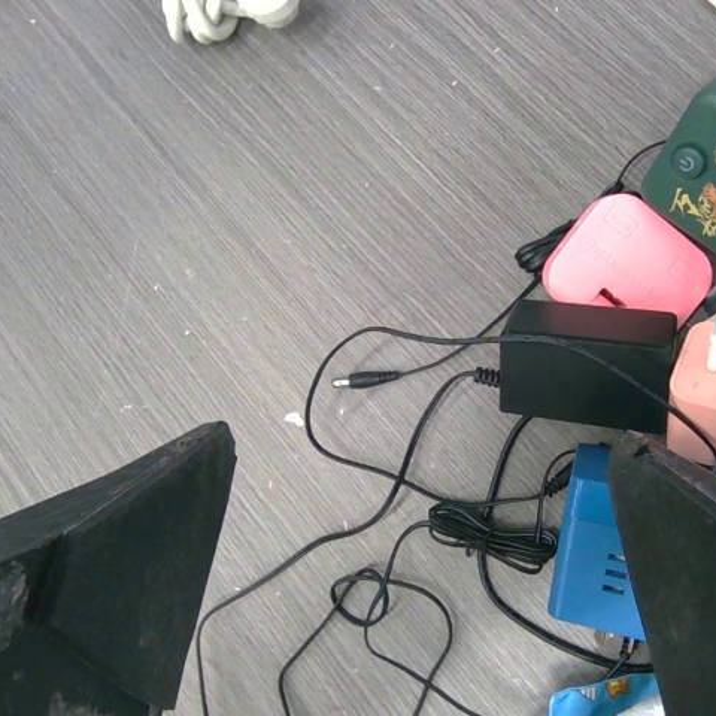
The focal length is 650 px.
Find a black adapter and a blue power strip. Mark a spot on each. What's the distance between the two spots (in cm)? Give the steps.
Black adapter: at (558, 387), depth ≈ 27.6 cm
Blue power strip: at (589, 600), depth ≈ 24.6 cm
Offset across the image ≈ 8.1 cm
Depth offset = 27.6 − 24.6 = 3.0 cm
Total distance = √(offset across the image² + depth offset²) = √(8.1² + 3.0²) = 8.6 cm
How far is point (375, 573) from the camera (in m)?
0.327
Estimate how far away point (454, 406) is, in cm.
32.6
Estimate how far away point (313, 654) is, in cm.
33.3
